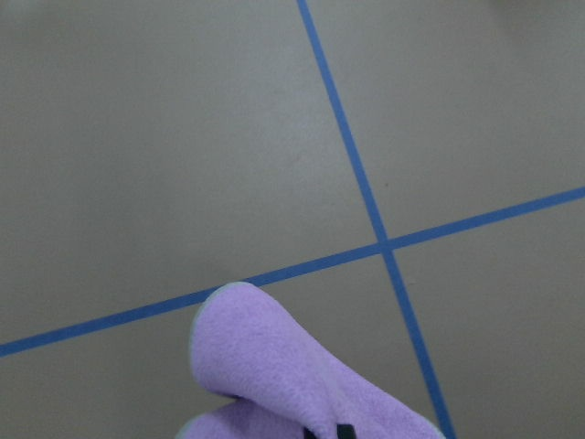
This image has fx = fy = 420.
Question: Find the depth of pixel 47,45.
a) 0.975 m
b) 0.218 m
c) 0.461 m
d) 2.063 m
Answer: c) 0.461 m

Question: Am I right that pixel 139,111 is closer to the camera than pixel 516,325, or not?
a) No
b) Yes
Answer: a) No

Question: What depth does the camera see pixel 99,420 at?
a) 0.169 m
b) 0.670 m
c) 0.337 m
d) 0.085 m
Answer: c) 0.337 m

